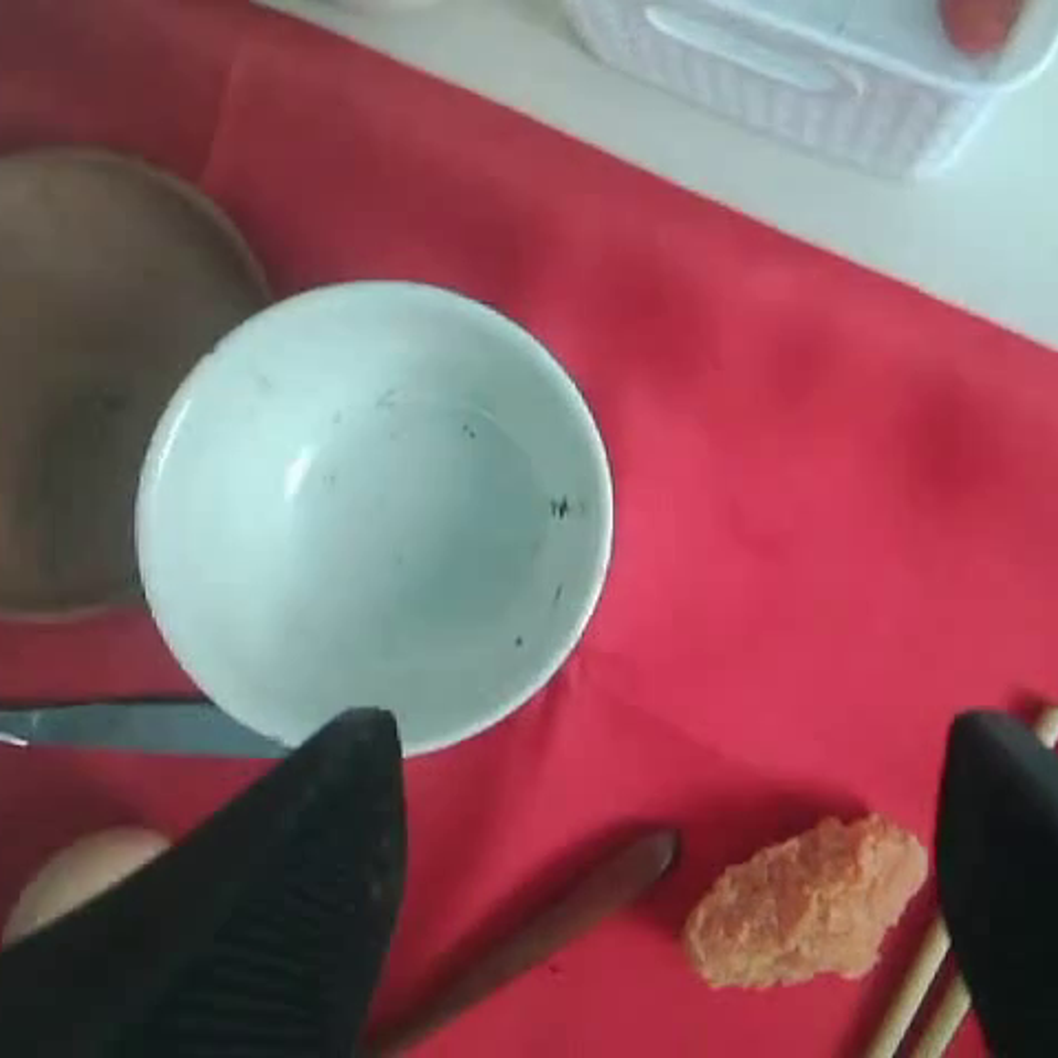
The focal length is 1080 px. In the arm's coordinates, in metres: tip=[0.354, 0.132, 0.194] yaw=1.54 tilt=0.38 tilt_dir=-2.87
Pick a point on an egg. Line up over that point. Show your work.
Egg: pixel (91, 865)
Where the gripper would land: (740, 600)
Error right in the picture ≈ -0.181 m
Error up in the picture ≈ -0.077 m
Picture right, in the arm's axes = (cos(yaw), sin(yaw)) = (cos(1.54), sin(1.54)) = (0.031, 1.000)
Picture up, in the arm's axes = (-sin(yaw), cos(yaw)) = (-1.000, 0.031)
Move = error right · picture right + error up · picture up = -0.181 · (0.031, 1.000) + (-0.077) · (-1.000, 0.031) = (0.071, -0.183) m
Goal = tip + move = (0.354, 0.132) + (0.071, -0.183) = (0.425, -0.051) m
Distance to move = √(0.071² + (-0.183)²) = 0.196 m
Lined up already (within 0.02 m)? 0.196 ≥ 0.02, so no
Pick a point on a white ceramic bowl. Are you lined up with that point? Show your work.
White ceramic bowl: pixel (375, 494)
Where the gripper would land: (740, 600)
Error right in the picture ≈ -0.113 m
Error up in the picture ≈ 0.030 m
Picture right, in the arm's axes = (cos(yaw), sin(yaw)) = (cos(1.54), sin(1.54)) = (0.031, 1.000)
Picture up, in the arm's axes = (-sin(yaw), cos(yaw)) = (-1.000, 0.031)
Move = error right · picture right + error up · picture up = -0.113 · (0.031, 1.000) + 0.030 · (-1.000, 0.031) = (-0.034, -0.112) m
Goal = tip + move = (0.354, 0.132) + (-0.034, -0.112) = (0.320, 0.020) m
Distance to move = √((-0.034)² + (-0.112)²) = 0.117 m
Lined up (within 0.02 m)? 0.117 ≥ 0.02, so no
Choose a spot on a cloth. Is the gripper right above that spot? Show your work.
Cloth: pixel (900, 519)
Where the gripper would land: (740, 600)
Error right in the picture ≈ 0.047 m
Error up in the picture ≈ 0.026 m
Picture right, in the arm's axes = (cos(yaw), sin(yaw)) = (cos(1.54), sin(1.54)) = (0.031, 1.000)
Picture up, in the arm's axes = (-sin(yaw), cos(yaw)) = (-1.000, 0.031)
Move = error right · picture right + error up · picture up = 0.047 · (0.031, 1.000) + 0.026 · (-1.000, 0.031) = (-0.025, 0.048) m
Goal = tip + move = (0.354, 0.132) + (-0.025, 0.048) = (0.329, 0.180) m
Distance to move = √((-0.025)² + 0.048²) = 0.054 m
Lined up (within 0.02 m)? 0.054 ≥ 0.02, so no
